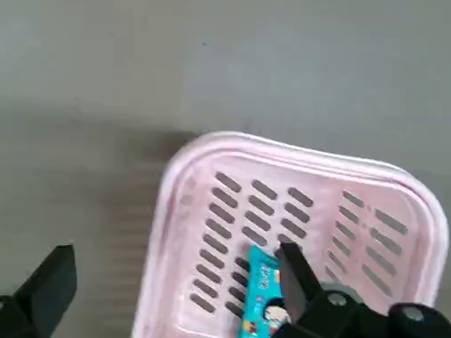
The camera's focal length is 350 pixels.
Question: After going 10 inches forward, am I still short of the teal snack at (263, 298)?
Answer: No

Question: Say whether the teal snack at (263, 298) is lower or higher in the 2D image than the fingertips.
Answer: The teal snack at (263, 298) is lower in the 2D image.

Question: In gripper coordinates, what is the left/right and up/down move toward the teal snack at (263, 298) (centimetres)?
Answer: It's 7.4 centimetres to the right and 14.9 centimetres down in the gripper's frame.

